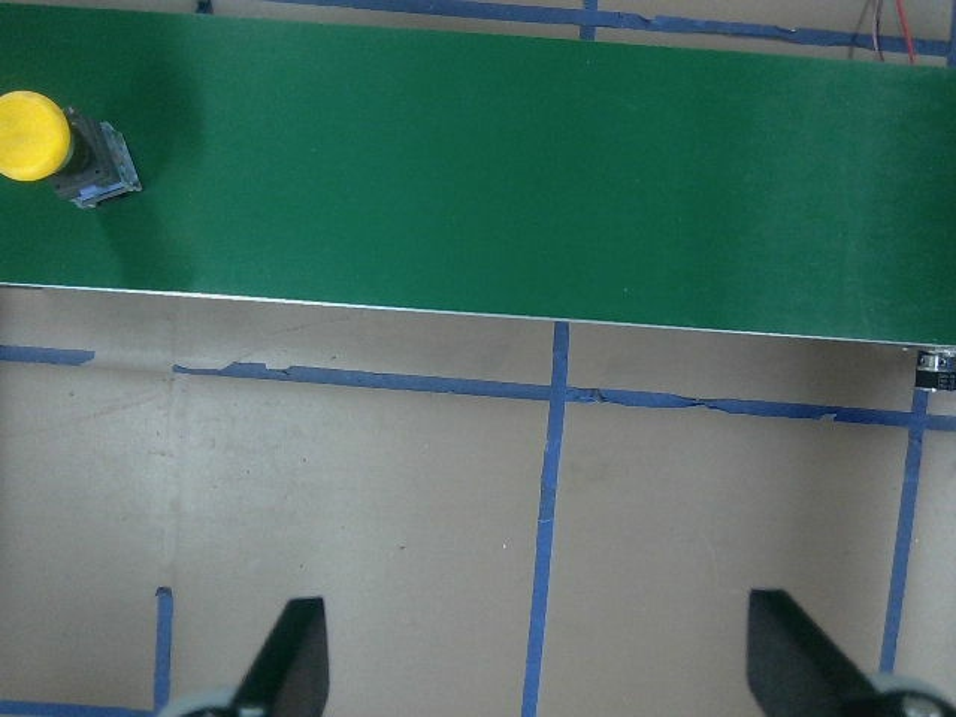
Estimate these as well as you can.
<question>How far away along the pointing direction is the yellow button located at [35, 127] from the gripper fingertips in mm? Return JSON.</question>
<answer>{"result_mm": 164}</answer>
<question>The gripper must shift which way to line up with the yellow button located at [35, 127], left or right? Return JSON.</question>
<answer>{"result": "left"}</answer>
<question>Say whether I should move up or down, in my camera's view, to point at the yellow button located at [35, 127]. Return JSON.</question>
<answer>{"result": "up"}</answer>
